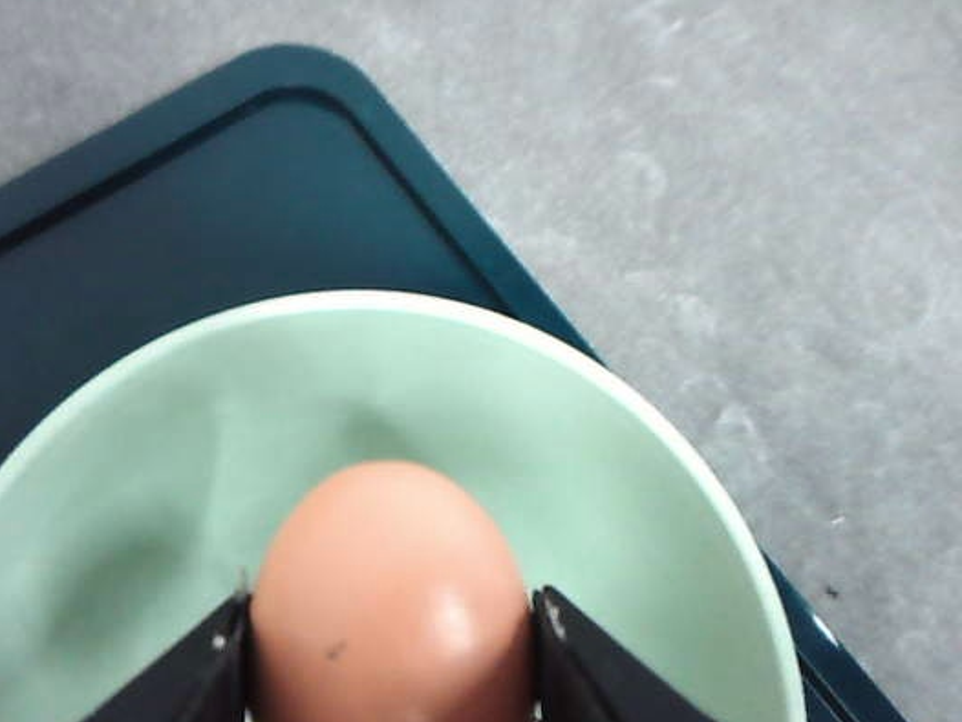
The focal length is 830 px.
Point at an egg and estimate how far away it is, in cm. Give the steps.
Pixel: (392, 664)
Endpoints: (256, 663), (528, 656)
Size in pixels = √((528 − 256)² + (663 − 656)²) = 272 px
Physical size ≈ 3.7 cm
Distance = focal length × physical size ÷ size in pixels = 830 × 3.7 ÷ 272 = 11.3 cm
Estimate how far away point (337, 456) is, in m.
0.175
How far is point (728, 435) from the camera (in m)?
0.209
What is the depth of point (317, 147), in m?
0.215
